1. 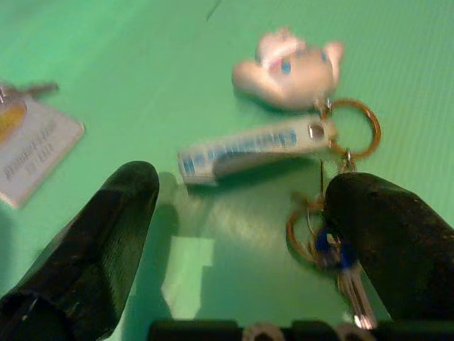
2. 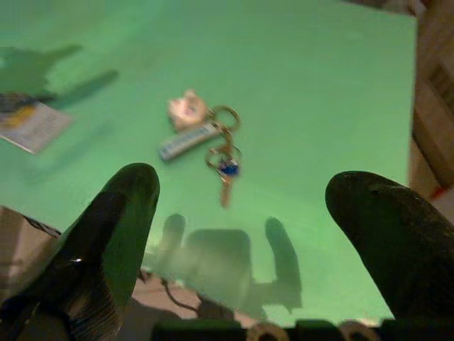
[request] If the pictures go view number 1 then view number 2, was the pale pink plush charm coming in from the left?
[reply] No.
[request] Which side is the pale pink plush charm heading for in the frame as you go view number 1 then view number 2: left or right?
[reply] Left.
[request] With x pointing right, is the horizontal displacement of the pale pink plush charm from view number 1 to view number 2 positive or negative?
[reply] Negative.
